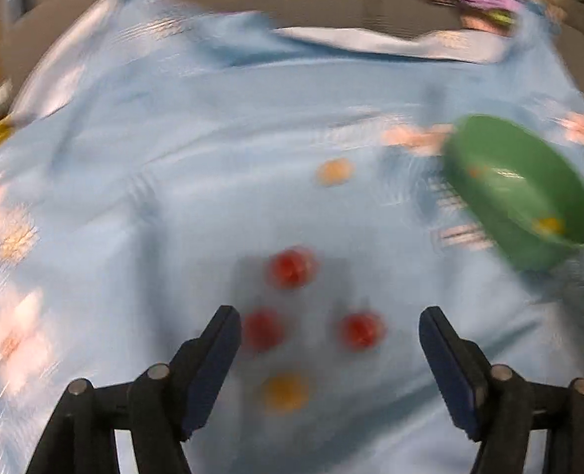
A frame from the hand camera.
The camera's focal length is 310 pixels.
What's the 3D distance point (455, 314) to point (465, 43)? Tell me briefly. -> 0.620 metres or so.
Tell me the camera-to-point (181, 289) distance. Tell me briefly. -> Approximately 0.230 metres.
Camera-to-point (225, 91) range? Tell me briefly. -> About 0.409 metres.
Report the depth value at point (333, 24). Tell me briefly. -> Depth: 0.492 metres.
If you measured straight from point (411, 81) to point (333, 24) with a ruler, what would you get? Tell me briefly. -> About 0.194 metres.
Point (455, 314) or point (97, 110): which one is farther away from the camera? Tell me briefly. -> The farther one is point (97, 110).
